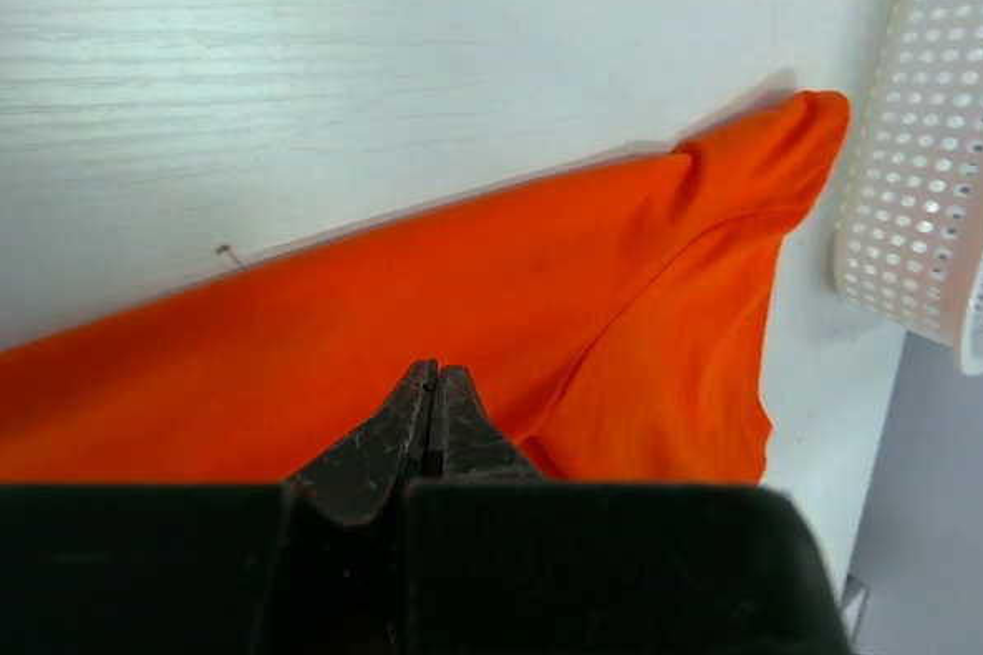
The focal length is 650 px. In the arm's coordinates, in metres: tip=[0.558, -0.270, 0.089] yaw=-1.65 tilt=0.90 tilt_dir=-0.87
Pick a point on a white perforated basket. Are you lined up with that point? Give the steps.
White perforated basket: pixel (919, 256)
Going straight down, the gripper lands at: (314, 318)
Offset right in the picture ≈ 0.355 m
Offset up in the picture ≈ -0.025 m (measured in the arm's xy plane; from this camera angle, the point appears above the landing spot)
Picture right, in the arm's axes = (cos(yaw), sin(yaw)) = (cos(-1.65), sin(-1.65)) = (-0.079, -0.997)
Picture up, in the arm's axes = (-sin(yaw), cos(yaw)) = (0.997, -0.079)
Move = offset right × picture right + offset up × picture up = 0.355 × (-0.079, -0.997) + (-0.025) × (0.997, -0.079) = (-0.053, -0.352) m
Target = tip + move = (0.558, -0.270) + (-0.053, -0.352) = (0.505, -0.622) m
Distance to move = √((-0.053)² + (-0.352)²) = 0.356 m
Lined up (within 0.02 m)? 0.356 ≥ 0.02, so no
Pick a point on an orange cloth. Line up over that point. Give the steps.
Orange cloth: pixel (599, 294)
Going straight down, the gripper lands at: (314, 318)
Offset right in the picture ≈ 0.124 m
Offset up in the picture ≈ -0.015 m (measured in the arm's xy plane; from this camera angle, the point appears above the landing spot)
Picture right, in the arm's axes = (cos(yaw), sin(yaw)) = (cos(-1.65), sin(-1.65)) = (-0.079, -0.997)
Picture up, in the arm's axes = (-sin(yaw), cos(yaw)) = (0.997, -0.079)
Move = offset right × picture right + offset up × picture up = 0.124 × (-0.079, -0.997) + (-0.015) × (0.997, -0.079) = (-0.025, -0.122) m
Target = tip + move = (0.558, -0.270) + (-0.025, -0.122) = (0.533, -0.392) m
Distance to move = √((-0.025)² + (-0.122)²) = 0.125 m
Already lined up (within 0.02 m)? 0.125 ≥ 0.02, so no
